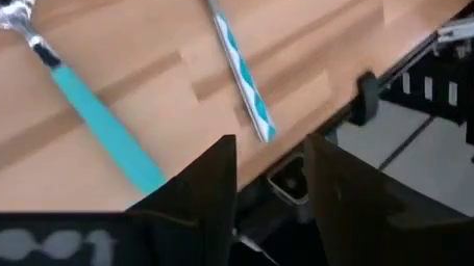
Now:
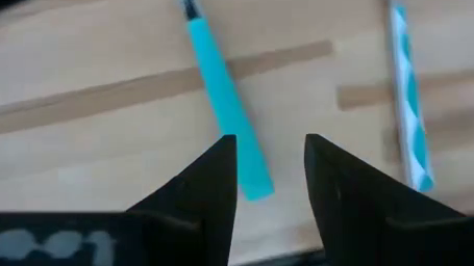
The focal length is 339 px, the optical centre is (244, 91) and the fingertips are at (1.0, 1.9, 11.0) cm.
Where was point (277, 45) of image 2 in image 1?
[134, 66]
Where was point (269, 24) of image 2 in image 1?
[123, 51]
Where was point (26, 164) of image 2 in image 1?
out of view
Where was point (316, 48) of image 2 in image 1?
[166, 60]
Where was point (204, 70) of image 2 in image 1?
[79, 108]
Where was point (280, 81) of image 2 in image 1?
[146, 95]
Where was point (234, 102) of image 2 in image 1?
[115, 125]
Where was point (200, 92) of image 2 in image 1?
[82, 127]
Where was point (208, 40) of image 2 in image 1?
[75, 80]
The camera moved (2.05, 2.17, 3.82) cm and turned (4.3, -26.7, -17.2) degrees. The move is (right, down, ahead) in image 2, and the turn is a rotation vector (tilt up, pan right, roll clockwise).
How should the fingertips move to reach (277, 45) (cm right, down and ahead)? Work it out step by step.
Match in image 1: (134, 66)
Lens distortion: small
Without the rotation = (134, 66) rotated by (-4.3, 26.7, 17.2) degrees = (302, 85)
Shift in y = 85 - 45 = 40 px
Pixels from centre = 85 - 91 = -6 px
Depth = (focal length * move down - pixels from centre * move ahead) / shift = (339 * 2.17 - (-6) * 3.82) / 40 = (735.63 - (-22.92)) / 40 = 758.55 / 40 = 19.0 cm
Right of the camera = (x - centre x) * depth / focal length = (277 - 244) * 19.0 / 339 = 1.8 cm
Down from the camera = (y - centre y) * depth / focal length = (45 - 91) * 19.0 / 339 = -2.6 cm
From the fingertips = (right, down, depth) - fingertips = (1.8, -2.6, 19.0) - (1.0, 1.9, 11.0) = (0.8, -4.5, 8.0) cm
Would closing now pinch that exact spot? no
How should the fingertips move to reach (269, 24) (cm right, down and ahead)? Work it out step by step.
Match in image 1: (123, 51)
Lens distortion: small
Without the rotation = (123, 51) rotated by (-4.3, 26.7, 17.2) degrees = (297, 69)
Shift in y = 69 - 24 = 45 px
Pixels from centre = 69 - 91 = -22 px
Depth = (focal length * move down - pixels from centre * move ahead) / shift = (339 * 2.17 - (-22) * 3.82) / 45 = (735.63 - (-84.04)) / 45 = 819.67 / 45 = 18.2 cm
Right of the camera = (x - centre x) * depth / focal length = (269 - 244) * 18.2 / 339 = 1.3 cm
Down from the camera = (y - centre y) * depth / focal length = (24 - 91) * 18.2 / 339 = -3.6 cm
From the fingertips = (right, down, depth) - fingertips = (1.3, -3.6, 18.2) - (1.0, 1.9, 11.0) = (0.3, -5.5, 7.2) cm
Would closing now pinch that exact spot? no
